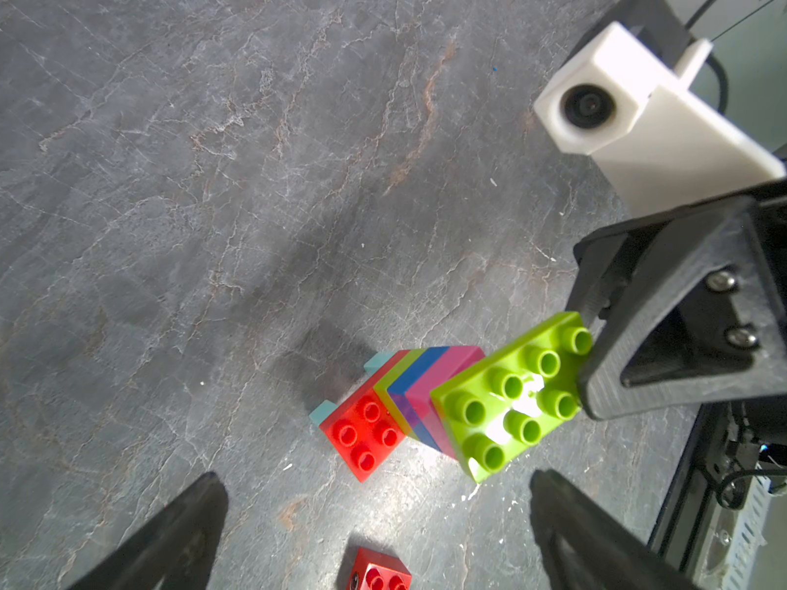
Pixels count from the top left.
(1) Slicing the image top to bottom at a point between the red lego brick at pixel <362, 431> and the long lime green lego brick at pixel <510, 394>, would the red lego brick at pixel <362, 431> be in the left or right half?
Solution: left
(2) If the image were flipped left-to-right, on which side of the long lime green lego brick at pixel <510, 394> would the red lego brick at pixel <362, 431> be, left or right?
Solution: right
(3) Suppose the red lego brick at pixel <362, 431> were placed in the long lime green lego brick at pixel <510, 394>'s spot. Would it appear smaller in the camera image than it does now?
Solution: no
